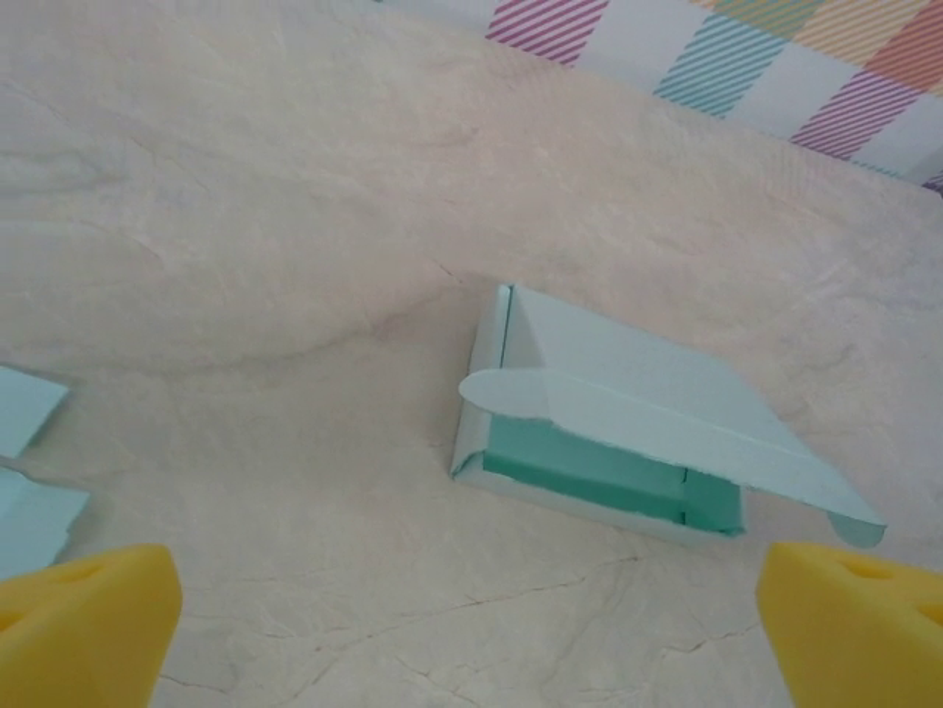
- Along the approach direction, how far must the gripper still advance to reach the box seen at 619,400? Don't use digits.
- Thirteen centimetres.
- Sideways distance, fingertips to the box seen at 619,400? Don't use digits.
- Right: six centimetres.
